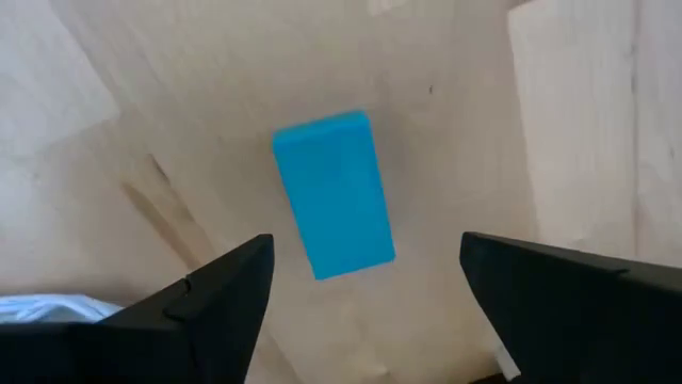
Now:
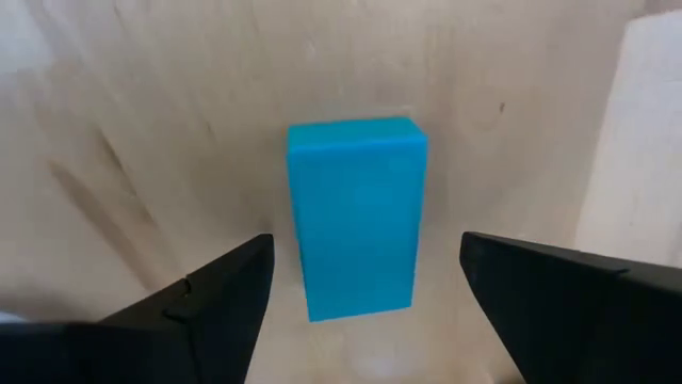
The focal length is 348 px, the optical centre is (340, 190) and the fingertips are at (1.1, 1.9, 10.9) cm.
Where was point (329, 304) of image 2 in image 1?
[330, 264]
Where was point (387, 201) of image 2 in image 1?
[350, 171]
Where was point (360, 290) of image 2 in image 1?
[350, 248]
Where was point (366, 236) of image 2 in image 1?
[342, 202]
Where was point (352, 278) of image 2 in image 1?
[341, 239]
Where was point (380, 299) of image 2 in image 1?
[367, 254]
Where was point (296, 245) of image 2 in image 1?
[295, 224]
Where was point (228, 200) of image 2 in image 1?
[243, 195]
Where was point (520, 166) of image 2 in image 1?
[461, 134]
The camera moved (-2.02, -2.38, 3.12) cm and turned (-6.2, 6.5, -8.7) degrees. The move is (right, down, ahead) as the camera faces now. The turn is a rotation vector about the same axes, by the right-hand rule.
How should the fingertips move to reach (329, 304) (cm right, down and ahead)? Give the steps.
In image 1: (330, 264)
Lens distortion: small
Without the rotation = (330, 264) rotated by (6.2, -6.5, 8.7) degrees = (283, 221)
Parallax in y = 221 − 304 = -83 px
Pixels from centre = 221 − 190 = 31 px
Depth = (focal length × move down − pixels from centre × move ahead) ÷ parallax = (348 × (-2.38) − 31 × 3.12) ÷ (-83) = (-828.24 − 96.72) ÷ (-83) = -924.96 ÷ (-83) = 11.1 cm
Right of the camera = (x − centre x) × depth ÷ focal length = (329 − 340) × 11.1 ÷ 348 = -0.4 cm
Down from the camera = (y − centre y) × depth ÷ focal length = (304 − 190) × 11.1 ÷ 348 = 3.6 cm
Offset = (right, down, depth) − fingertips = (-0.4, 3.6, 11.1) − (1.1, 1.9, 10.9) = (-1.5, 1.7, 0.2) cm
Between the fingers? maybe
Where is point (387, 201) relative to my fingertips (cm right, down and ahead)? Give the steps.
In image 1: (350, 171)
Lens distortion: small
Without the rotation = (350, 171) rotated by (6.2, -6.5, 8.7) degrees = (316, 132)
Parallax in x = 316 − 387 = -71 px
Pixels from centre = 316 − 340 = -24 px
Depth = (focal length × move right − pixels from centre × move ahead) ÷ parallax = (348 × (-2.02) − (-24) × 3.12) ÷ (-71) = (-702.96 − (-74.88)) ÷ (-71) = -628.08 ÷ (-71) = 8.8 cm
Right of the camera = (x − centre x) × depth ÷ focal length = (387 − 340) × 8.8 ÷ 348 = 1.2 cm
Down from the camera = (y − centre y) × depth ÷ focal length = (201 − 190) × 8.8 ÷ 348 = 0.3 cm
Offset = (right, down, depth) − fingertips = (1.2, 0.3, 8.8) − (1.1, 1.9, 10.9) = (0.1, -1.6, -2.1) cm
Between the fingers? no
